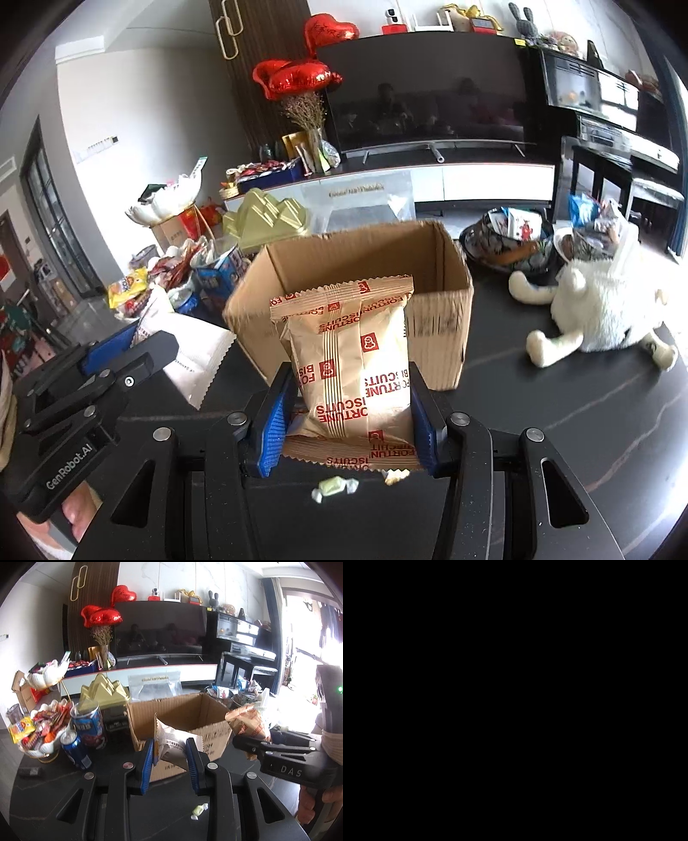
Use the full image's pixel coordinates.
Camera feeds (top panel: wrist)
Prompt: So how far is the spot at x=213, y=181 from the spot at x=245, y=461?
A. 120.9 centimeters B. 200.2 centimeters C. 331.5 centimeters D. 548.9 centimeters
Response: C

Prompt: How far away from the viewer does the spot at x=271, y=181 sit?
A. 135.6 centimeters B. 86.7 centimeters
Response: A

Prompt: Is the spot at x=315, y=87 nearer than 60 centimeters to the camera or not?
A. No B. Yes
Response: A

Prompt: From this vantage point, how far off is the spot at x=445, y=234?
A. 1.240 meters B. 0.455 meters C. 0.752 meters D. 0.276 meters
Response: D

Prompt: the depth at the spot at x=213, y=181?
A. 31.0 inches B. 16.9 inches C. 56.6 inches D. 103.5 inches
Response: D

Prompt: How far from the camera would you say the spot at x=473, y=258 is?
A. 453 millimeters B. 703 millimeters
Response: A

